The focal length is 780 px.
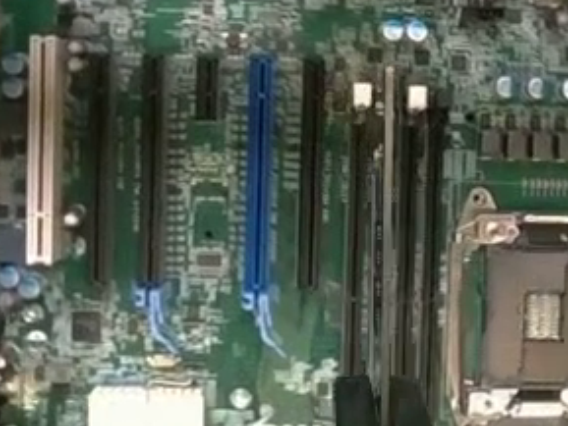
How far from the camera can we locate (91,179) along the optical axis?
0.999ft

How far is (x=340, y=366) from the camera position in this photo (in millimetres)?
315

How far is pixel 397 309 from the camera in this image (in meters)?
0.311

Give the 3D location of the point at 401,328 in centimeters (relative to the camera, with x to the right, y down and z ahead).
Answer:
(4.7, 4.6, 31.2)

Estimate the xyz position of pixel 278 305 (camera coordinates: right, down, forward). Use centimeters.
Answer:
(-0.2, 3.7, 31.3)

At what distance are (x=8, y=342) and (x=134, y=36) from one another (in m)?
0.131

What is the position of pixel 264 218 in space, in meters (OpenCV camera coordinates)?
(-0.007, 0.002, 0.302)

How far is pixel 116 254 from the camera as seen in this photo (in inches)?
12.23

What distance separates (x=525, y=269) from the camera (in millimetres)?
309

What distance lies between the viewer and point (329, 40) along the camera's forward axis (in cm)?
30.3

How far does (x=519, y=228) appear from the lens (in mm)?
308

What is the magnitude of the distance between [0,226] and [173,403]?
97 mm

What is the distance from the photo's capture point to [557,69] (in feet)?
0.995

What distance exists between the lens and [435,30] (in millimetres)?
302

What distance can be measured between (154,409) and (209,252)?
6.5 centimetres

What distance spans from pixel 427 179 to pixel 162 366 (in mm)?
129

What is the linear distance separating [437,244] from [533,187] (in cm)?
4.6

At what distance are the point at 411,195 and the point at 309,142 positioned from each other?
4.6cm
